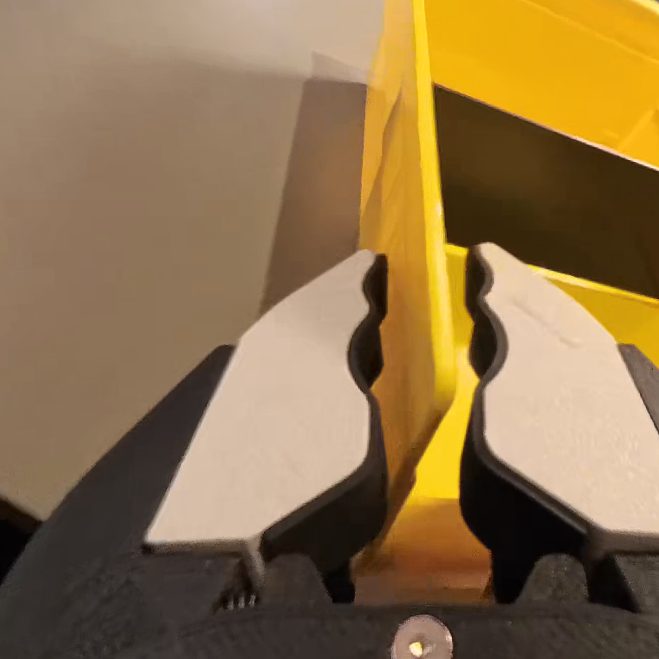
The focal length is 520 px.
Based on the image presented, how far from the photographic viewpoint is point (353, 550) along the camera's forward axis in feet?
0.26

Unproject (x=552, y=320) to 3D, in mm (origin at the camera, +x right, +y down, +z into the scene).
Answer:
(44, -2, 94)

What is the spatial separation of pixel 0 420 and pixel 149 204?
0.310 feet

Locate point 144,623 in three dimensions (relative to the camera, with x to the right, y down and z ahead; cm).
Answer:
(-1.8, 3.1, 6.3)

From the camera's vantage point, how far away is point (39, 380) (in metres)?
0.18

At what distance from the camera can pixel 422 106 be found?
5.26 inches

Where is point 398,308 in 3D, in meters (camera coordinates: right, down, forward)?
(0.018, -0.006, 0.125)

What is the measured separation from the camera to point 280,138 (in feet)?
0.87

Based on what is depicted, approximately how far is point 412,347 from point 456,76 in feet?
0.84

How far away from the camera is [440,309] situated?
0.331ft

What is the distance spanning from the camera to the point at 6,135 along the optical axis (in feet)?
0.73

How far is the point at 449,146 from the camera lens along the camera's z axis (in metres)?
0.20

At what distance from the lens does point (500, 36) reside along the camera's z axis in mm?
279

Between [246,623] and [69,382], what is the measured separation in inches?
5.45

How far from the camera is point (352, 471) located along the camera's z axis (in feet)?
0.24
